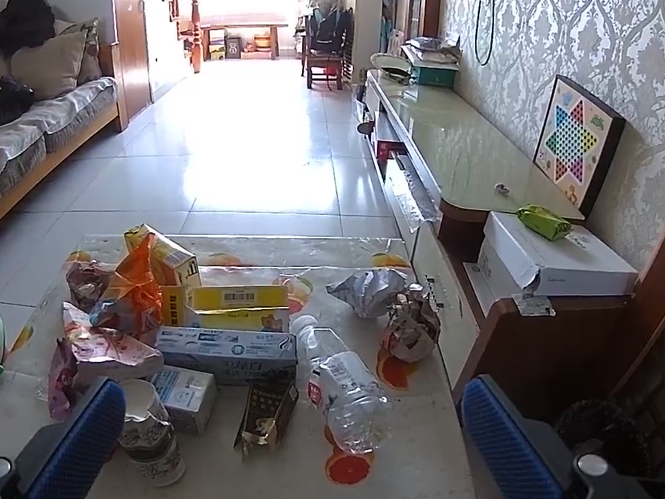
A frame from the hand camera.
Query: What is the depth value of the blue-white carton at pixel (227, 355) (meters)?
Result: The depth is 0.397 meters.
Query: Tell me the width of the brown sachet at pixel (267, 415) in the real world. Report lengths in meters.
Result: Around 0.046 meters across.
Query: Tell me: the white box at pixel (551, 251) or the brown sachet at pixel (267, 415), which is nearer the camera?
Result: The brown sachet, by the look of it.
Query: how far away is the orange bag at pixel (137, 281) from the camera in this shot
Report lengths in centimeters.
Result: Roughly 42.3 centimeters.
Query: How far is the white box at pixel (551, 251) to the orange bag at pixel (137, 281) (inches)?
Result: 28.7 inches
